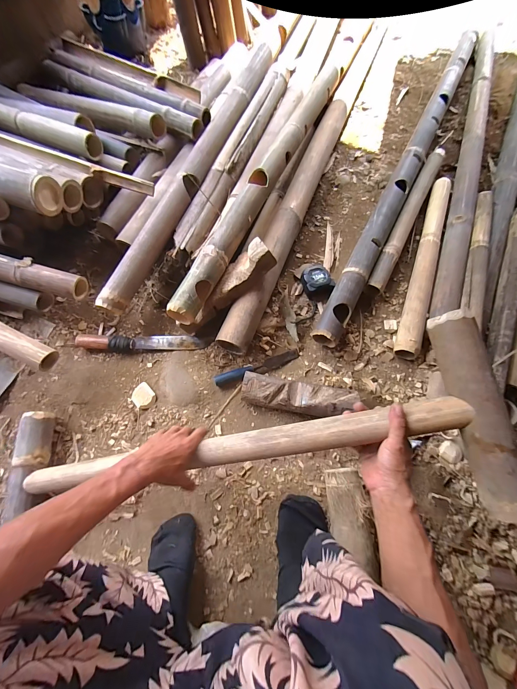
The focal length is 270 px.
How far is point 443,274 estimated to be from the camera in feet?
2.368

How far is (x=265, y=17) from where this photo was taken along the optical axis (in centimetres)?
121.5

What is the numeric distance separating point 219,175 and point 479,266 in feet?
2.510

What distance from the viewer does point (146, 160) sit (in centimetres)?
84.3

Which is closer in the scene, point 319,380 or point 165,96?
point 319,380

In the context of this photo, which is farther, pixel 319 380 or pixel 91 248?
pixel 91 248

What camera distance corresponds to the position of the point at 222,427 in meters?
0.643

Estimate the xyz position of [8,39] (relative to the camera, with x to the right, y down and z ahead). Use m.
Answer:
(-0.904, -1.103, 0.973)

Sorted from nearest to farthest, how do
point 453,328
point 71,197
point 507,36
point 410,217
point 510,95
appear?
1. point 453,328
2. point 71,197
3. point 410,217
4. point 510,95
5. point 507,36

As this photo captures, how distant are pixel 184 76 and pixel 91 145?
0.716 metres

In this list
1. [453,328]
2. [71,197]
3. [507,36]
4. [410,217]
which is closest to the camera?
[453,328]

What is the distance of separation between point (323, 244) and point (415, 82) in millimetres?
941

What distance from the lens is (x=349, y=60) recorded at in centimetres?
98.8

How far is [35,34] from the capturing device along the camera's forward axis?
1048 millimetres

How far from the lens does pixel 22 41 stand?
3.325 feet

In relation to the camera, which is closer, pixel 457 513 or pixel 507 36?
pixel 457 513

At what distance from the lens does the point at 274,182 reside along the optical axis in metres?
0.768

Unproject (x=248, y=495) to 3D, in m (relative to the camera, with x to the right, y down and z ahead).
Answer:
(-0.022, 0.332, 0.591)

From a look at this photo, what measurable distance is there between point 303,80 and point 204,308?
0.986 meters

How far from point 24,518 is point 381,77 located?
1722 millimetres

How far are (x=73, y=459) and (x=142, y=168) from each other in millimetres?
833

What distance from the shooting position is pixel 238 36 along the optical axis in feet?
3.697

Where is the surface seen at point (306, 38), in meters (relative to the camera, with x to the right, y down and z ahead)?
(0.193, -1.231, 1.083)
